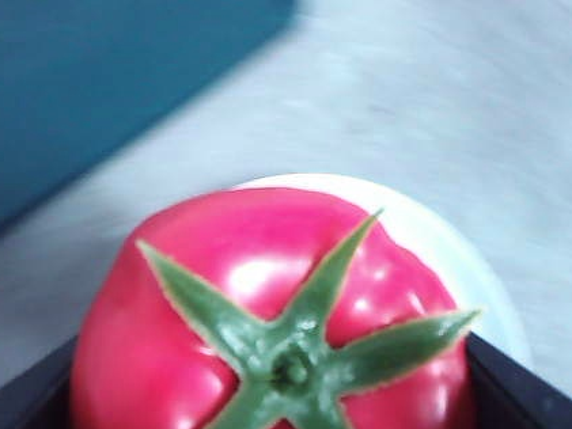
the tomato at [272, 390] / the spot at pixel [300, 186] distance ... 0.226 meters
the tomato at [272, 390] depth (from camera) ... 0.093 meters
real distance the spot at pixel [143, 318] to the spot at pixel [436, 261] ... 0.245 meters
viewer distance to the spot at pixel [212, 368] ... 0.094 meters
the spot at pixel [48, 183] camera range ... 0.294 meters
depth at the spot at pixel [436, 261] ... 0.322 meters
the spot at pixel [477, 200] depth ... 0.362 meters
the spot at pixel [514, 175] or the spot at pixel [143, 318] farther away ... the spot at pixel [514, 175]
